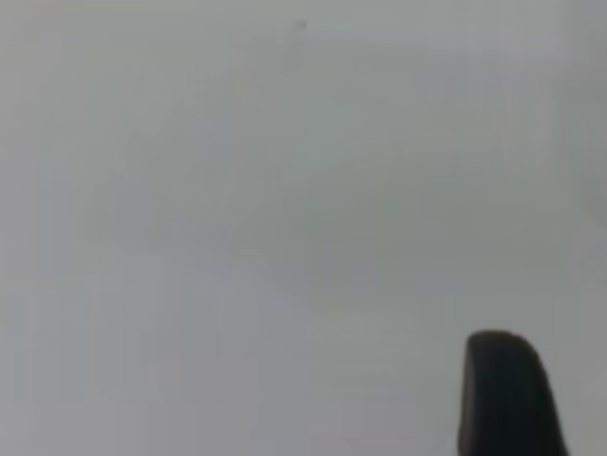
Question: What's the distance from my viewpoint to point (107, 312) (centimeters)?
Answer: 45.5

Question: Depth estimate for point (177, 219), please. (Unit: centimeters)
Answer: 47.3

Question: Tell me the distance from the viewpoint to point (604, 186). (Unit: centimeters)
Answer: 47.5

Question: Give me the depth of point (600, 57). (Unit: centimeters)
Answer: 50.4

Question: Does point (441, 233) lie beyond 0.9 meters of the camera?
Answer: No

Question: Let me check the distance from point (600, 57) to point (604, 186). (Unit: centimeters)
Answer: 7.0

